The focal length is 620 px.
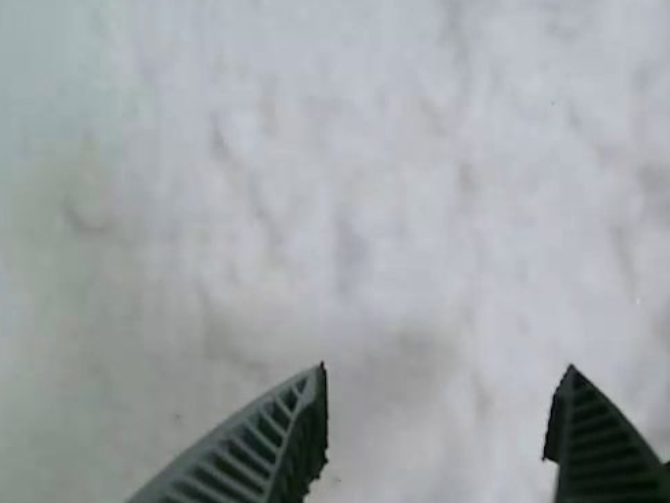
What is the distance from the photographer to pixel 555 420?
0.107m

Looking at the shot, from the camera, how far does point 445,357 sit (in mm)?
158

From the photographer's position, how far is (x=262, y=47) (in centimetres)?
18.6

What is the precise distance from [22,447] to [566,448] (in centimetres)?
15.5

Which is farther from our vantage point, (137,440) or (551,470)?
(137,440)

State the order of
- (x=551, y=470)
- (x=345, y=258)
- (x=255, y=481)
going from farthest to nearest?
(x=345, y=258), (x=551, y=470), (x=255, y=481)

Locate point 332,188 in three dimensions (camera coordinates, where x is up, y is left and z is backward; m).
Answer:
(0.018, 0.001, -0.173)

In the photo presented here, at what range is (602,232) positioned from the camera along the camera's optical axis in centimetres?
15.4

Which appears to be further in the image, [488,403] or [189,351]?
[189,351]

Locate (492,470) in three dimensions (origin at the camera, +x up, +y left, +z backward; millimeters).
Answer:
(-55, -39, -151)

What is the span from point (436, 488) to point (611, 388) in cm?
5.0

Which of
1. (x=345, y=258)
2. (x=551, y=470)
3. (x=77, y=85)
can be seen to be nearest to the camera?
(x=551, y=470)

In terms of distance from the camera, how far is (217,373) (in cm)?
17.2

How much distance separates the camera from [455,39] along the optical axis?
17.2cm

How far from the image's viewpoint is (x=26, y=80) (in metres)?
0.203

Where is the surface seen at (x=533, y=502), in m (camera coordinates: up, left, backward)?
(-0.061, -0.048, -0.147)

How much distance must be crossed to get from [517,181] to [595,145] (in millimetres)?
21

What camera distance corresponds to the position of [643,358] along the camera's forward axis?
0.147 m

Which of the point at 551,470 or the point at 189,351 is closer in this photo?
the point at 551,470

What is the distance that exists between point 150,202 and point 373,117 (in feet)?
0.230

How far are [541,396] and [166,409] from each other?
0.101m

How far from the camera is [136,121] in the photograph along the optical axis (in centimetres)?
19.1

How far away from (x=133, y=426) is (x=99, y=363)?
2.1cm
